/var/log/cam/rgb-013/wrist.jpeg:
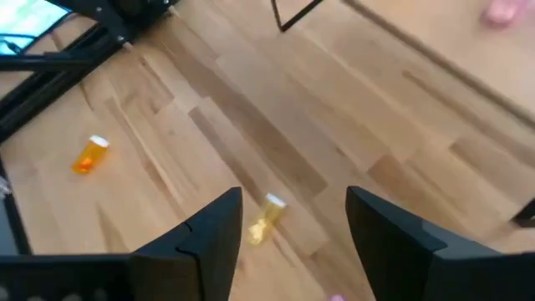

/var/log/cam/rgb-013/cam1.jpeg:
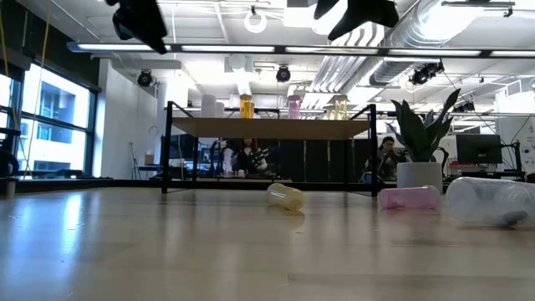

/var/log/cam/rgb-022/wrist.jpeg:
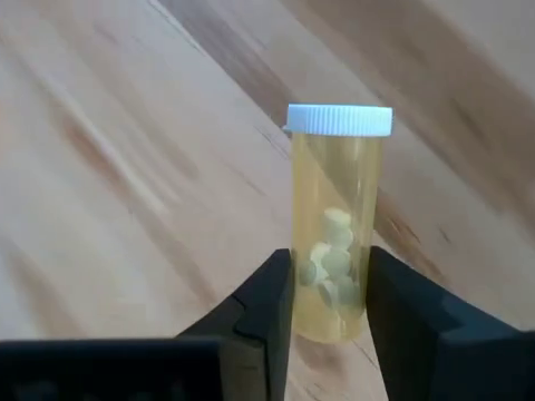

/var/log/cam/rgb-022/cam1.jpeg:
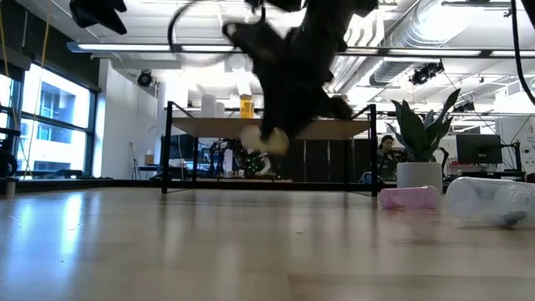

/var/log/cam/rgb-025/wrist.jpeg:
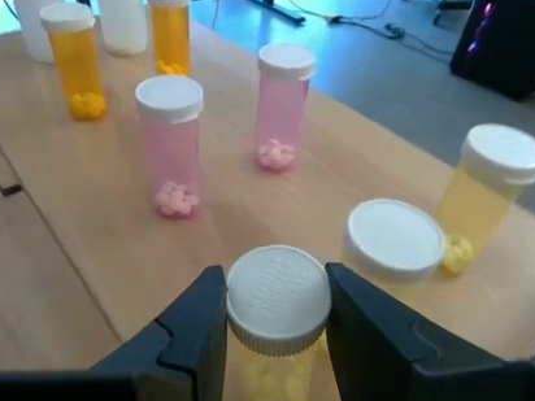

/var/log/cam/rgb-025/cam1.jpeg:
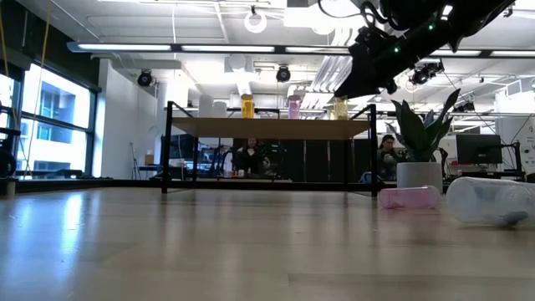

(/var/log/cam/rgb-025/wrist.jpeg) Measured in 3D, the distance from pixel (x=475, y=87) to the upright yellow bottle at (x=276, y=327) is 277.9cm.
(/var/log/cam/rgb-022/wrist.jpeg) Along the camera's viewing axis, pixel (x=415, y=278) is 8.0cm out.
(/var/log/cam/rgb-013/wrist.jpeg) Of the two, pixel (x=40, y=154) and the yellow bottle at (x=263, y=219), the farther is pixel (x=40, y=154).
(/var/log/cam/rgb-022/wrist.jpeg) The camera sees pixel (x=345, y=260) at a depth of 9.7cm.
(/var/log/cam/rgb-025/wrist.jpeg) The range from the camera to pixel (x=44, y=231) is 36.9cm.
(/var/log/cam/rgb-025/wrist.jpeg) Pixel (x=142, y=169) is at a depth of 22.0cm.
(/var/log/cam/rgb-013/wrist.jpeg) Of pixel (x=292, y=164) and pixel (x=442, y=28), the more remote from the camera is pixel (x=292, y=164).
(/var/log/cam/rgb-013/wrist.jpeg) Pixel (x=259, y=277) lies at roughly 32.5cm from the camera.
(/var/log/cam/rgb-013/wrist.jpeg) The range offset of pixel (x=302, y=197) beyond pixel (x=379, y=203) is 25.8cm.
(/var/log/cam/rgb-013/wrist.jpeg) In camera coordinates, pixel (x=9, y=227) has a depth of 42.7cm.
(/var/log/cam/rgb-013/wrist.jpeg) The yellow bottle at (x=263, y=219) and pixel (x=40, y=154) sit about 41.8cm from each other.
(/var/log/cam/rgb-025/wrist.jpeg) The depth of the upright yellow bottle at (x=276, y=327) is 8.8cm.
